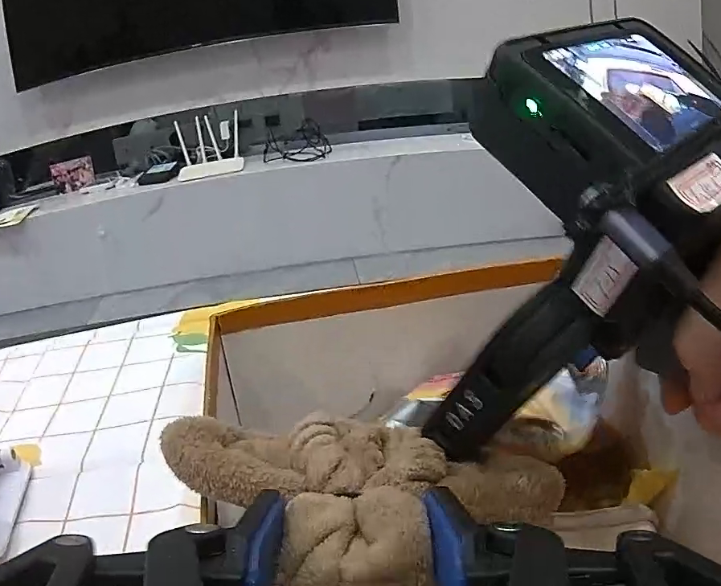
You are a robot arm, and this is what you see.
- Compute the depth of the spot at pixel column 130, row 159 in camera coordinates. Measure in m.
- 1.79 meters
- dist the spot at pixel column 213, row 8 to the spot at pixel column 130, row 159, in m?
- 0.55 meters
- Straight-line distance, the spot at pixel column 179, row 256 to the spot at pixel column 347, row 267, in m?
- 0.49 meters
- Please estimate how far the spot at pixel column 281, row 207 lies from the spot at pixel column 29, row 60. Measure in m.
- 0.92 meters
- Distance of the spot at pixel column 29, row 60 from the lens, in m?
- 1.52 meters
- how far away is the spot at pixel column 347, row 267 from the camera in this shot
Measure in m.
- 1.71 meters
